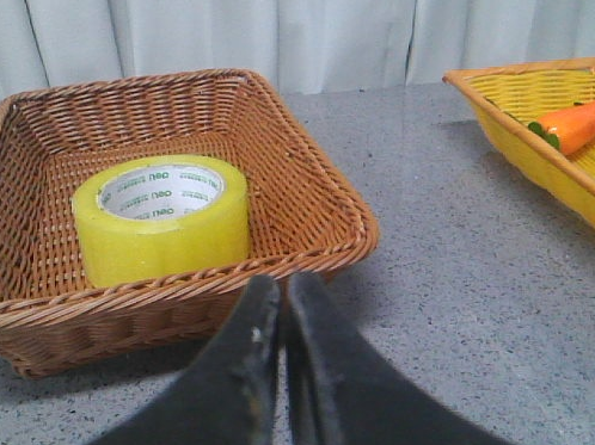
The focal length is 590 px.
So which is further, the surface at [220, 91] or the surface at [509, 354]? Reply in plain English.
Of the surface at [220, 91] and the surface at [509, 354], the one farther from the camera is the surface at [220, 91].
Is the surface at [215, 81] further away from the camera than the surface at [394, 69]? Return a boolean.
False
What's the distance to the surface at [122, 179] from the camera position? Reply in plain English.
In this image, the depth of the surface at [122, 179] is roughly 40.1 cm.
